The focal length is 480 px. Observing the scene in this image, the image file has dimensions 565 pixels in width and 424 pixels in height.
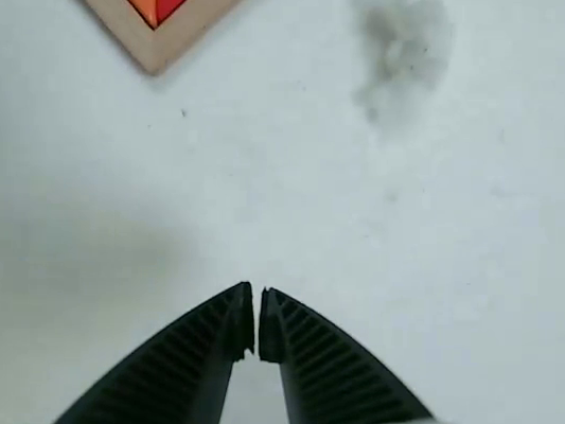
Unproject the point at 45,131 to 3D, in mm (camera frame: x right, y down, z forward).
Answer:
(-77, -26, 155)

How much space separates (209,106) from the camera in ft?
0.509

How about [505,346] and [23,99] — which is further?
[505,346]

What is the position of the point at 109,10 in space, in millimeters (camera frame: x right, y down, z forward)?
(-52, -60, 146)

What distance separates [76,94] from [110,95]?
11 millimetres

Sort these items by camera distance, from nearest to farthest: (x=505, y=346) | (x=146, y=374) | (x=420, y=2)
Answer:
(x=146, y=374)
(x=420, y=2)
(x=505, y=346)

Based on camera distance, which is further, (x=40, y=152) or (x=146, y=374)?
(x=40, y=152)

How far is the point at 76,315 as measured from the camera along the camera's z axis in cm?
17.2

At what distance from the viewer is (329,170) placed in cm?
16.2

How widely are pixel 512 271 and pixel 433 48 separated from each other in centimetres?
8.5

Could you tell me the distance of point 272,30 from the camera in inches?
5.90

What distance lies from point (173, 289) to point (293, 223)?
0.163 feet

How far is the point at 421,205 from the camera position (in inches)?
6.58

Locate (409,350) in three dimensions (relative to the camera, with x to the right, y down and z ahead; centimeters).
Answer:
(4.9, 5.3, 18.2)

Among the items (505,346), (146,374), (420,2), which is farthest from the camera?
(505,346)

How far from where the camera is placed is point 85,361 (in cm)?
17.7

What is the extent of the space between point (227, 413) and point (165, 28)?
0.141 meters

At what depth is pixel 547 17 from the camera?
0.152 metres

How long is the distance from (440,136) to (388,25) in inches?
1.55

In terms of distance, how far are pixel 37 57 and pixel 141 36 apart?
3.3 cm

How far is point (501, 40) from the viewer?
0.504 ft

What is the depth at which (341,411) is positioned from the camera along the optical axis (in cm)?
8.6
